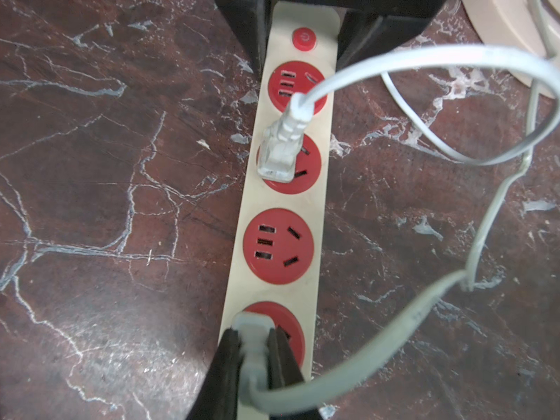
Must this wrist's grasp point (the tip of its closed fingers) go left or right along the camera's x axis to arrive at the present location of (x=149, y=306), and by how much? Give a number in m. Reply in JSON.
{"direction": "left", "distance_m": 0.070}

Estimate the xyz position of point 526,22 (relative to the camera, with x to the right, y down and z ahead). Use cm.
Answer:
(21.1, -15.1, 22.8)

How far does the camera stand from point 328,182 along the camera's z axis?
7.16 inches

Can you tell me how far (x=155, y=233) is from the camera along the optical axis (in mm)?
144

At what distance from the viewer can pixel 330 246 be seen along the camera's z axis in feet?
0.576

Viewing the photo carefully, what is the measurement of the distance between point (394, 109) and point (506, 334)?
0.184 meters

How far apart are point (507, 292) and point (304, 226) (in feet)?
0.623

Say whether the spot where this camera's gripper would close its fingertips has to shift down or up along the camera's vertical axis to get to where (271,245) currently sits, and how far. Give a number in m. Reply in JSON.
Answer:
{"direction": "up", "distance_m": 0.032}

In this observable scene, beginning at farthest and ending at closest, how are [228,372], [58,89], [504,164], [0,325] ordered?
[504,164] → [58,89] → [0,325] → [228,372]

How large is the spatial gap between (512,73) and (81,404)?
0.413 metres

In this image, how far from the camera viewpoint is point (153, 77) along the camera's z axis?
0.516 feet

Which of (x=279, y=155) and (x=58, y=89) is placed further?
(x=58, y=89)

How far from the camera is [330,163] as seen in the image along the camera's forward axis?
0.607 ft

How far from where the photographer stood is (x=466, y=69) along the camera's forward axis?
0.234 metres

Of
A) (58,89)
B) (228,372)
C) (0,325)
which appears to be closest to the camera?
(228,372)

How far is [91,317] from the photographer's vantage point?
12.9 centimetres

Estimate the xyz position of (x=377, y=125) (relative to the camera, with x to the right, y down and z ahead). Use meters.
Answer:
(0.078, -0.064, 0.201)

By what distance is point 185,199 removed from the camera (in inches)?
6.00

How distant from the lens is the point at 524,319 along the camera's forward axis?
21.0cm

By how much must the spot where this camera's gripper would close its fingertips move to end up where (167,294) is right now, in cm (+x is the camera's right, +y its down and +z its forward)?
(-6.0, 0.0, 4.6)

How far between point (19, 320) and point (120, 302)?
0.179 feet

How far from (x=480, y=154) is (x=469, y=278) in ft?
0.328

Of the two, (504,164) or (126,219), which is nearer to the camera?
(126,219)

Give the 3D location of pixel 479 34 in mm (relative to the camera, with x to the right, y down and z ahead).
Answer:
(184, -153, 241)

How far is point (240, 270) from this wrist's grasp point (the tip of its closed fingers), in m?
0.036

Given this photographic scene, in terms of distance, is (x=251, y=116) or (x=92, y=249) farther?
(x=251, y=116)

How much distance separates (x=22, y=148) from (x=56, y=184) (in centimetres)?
3.1
